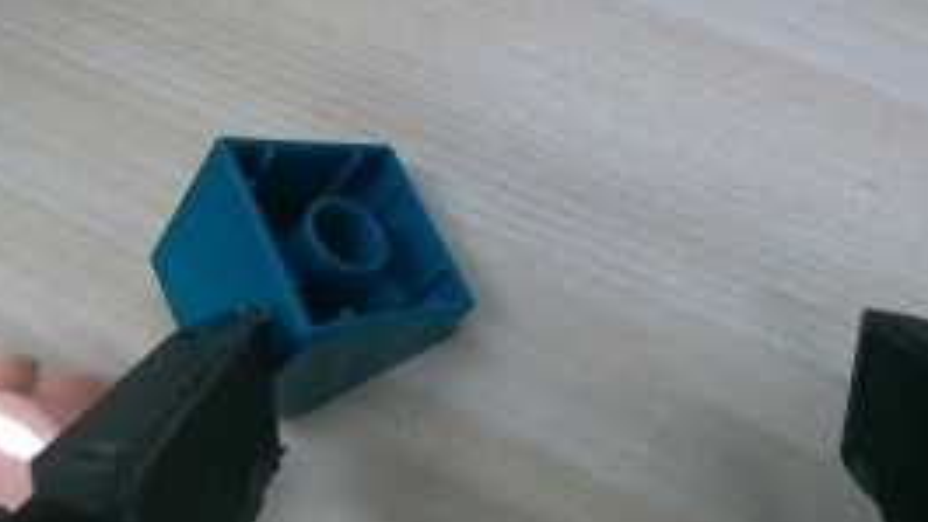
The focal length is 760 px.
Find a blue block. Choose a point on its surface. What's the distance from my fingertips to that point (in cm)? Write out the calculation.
Where the fingertips would meet: pixel (552, 341), depth ≈ 11.2 cm
Blue block: pixel (299, 236), depth ≈ 10.4 cm
Ahead = object depth − fingertip depth = 10.4 − 11.2 = -0.8 cm
Right of the fingertips ≈ -3.5 cm
Down from the fingertips ≈ -1.5 cm
Straight-line distance = √(ahead² + right² + down²) = √((-0.8)² + (-3.5)² + (-1.5)²) = 3.9 cm
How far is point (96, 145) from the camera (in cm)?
14.0
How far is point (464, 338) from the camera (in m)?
0.125
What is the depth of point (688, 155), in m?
0.131
